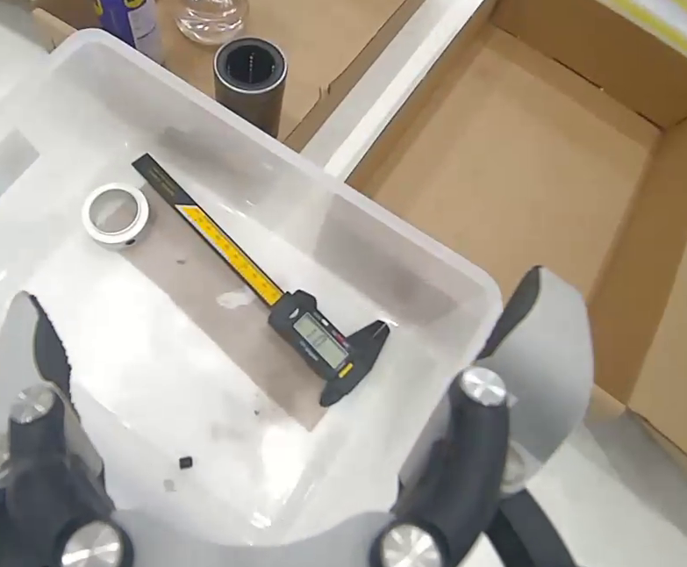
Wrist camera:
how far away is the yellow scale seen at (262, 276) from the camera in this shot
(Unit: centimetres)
29.9 centimetres.
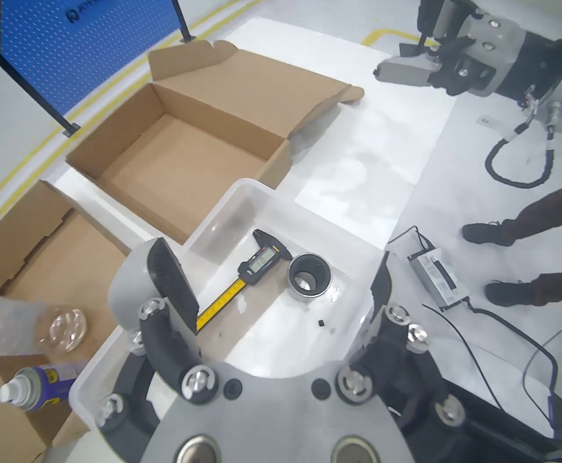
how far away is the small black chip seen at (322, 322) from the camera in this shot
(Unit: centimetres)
28.0 centimetres.
